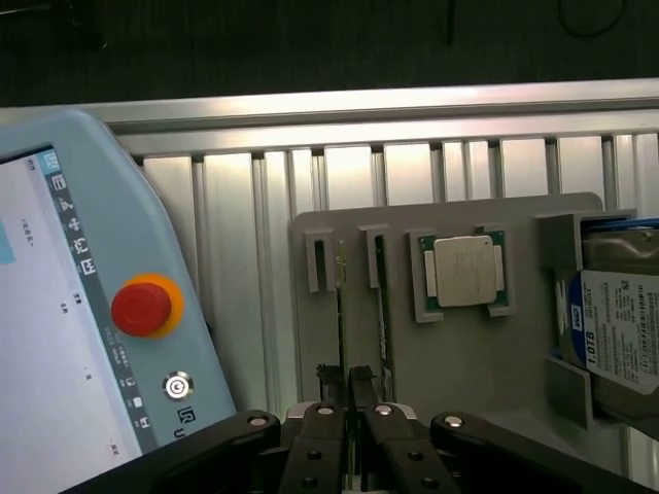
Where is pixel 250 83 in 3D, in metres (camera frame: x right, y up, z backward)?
(-0.213, 0.459, -1.104)

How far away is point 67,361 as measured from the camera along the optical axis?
23.7cm

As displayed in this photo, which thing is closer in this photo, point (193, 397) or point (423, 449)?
point (423, 449)

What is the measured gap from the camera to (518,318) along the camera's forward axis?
0.878 ft

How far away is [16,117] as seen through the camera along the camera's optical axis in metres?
0.260

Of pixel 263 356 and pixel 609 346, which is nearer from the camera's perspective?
pixel 609 346

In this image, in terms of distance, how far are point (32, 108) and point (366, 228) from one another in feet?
0.764

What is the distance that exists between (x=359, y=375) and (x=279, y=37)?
3.827 feet

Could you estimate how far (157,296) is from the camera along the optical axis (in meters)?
0.218

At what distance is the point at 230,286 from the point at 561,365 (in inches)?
8.58

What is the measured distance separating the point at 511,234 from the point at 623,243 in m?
0.071

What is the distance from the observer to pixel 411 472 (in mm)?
76

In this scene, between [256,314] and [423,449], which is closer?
[423,449]

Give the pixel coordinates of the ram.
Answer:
(340, 309)

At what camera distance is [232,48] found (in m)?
1.102

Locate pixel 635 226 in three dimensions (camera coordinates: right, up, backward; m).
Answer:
(0.158, 0.013, -0.206)

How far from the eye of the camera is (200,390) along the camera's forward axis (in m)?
0.236

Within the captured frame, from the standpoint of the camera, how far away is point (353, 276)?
0.263m
